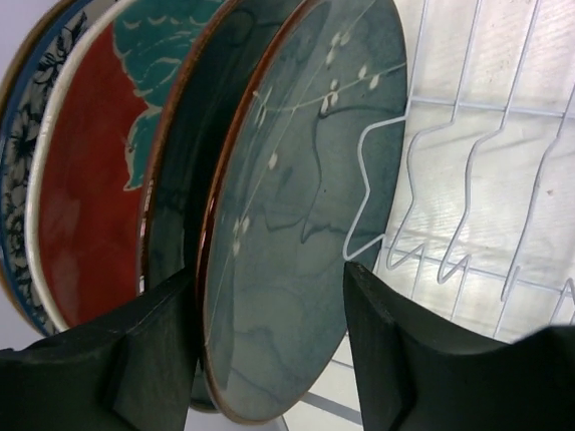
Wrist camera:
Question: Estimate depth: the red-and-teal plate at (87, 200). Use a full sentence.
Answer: The distance from the camera to the red-and-teal plate at (87, 200) is 0.159 meters.

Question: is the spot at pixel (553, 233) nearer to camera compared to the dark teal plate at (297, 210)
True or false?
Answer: False.

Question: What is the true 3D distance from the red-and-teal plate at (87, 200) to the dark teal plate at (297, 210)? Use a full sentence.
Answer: In the real scene, the red-and-teal plate at (87, 200) and the dark teal plate at (297, 210) are separated by 0.087 meters, point to point.

